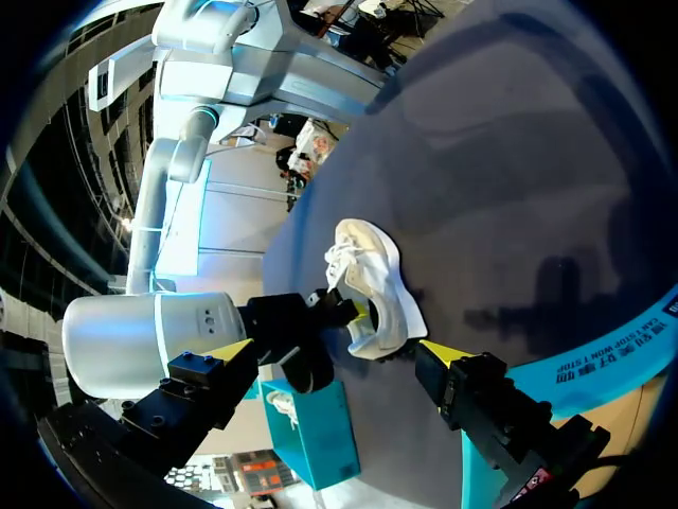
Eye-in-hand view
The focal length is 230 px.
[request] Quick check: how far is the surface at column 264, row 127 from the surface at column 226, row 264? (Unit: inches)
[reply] About 74.4 inches
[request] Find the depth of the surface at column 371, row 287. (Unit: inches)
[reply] About 13.1 inches
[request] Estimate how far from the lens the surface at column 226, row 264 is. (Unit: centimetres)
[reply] About 220.1 centimetres
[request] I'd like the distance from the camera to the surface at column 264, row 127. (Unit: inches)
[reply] About 100.5 inches
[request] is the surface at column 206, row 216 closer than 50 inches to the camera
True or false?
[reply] False
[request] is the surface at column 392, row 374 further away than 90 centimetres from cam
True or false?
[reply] False
